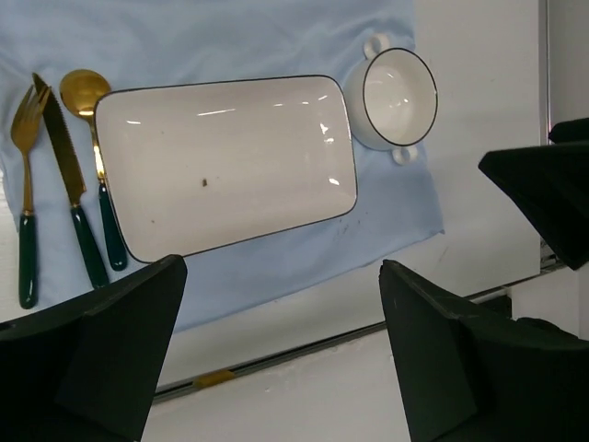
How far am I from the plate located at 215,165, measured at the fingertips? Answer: Close to 0.236 m.
